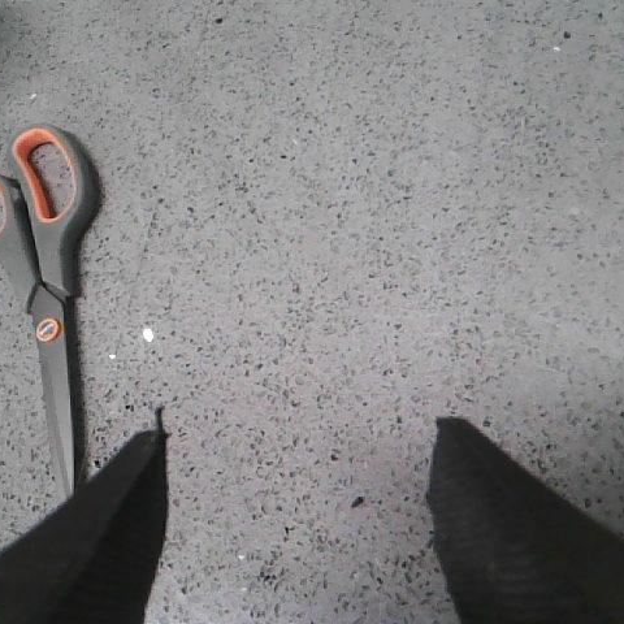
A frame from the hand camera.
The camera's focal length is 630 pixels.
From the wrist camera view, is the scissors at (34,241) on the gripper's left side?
Yes
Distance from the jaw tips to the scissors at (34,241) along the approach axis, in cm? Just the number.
19.8
